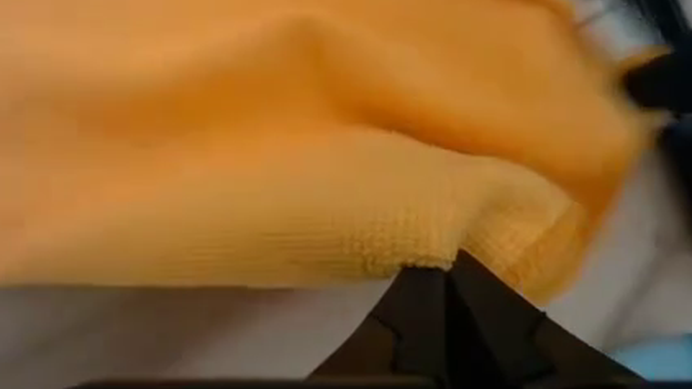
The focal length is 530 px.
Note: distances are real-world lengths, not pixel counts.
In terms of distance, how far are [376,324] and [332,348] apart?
12.9 cm

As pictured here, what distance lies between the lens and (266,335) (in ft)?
0.603

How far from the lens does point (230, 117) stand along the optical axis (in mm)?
181

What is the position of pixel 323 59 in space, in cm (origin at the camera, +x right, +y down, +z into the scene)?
(-0.8, -4.9, 19.4)

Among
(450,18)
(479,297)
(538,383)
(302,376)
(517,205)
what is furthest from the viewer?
(450,18)

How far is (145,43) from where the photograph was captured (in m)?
0.173

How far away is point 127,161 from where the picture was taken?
0.164 meters

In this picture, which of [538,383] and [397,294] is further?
[397,294]

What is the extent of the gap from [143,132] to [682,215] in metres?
0.347

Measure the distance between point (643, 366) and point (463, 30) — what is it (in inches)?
7.77

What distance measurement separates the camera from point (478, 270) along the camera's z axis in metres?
0.091

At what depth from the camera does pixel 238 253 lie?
135 mm

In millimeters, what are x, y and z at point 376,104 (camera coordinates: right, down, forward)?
(12, -34, 202)

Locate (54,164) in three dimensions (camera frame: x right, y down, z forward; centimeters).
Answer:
(-8.1, -0.8, 15.5)

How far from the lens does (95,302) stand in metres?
0.161

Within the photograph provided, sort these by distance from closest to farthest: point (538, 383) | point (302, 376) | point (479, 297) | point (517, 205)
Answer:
1. point (538, 383)
2. point (479, 297)
3. point (517, 205)
4. point (302, 376)

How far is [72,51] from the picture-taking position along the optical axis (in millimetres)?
162

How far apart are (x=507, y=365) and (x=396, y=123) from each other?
15.3cm

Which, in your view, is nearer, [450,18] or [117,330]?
[117,330]

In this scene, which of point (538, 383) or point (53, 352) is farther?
point (53, 352)

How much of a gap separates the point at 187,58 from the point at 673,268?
318 millimetres

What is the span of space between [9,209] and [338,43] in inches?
4.54

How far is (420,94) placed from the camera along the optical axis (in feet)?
0.682
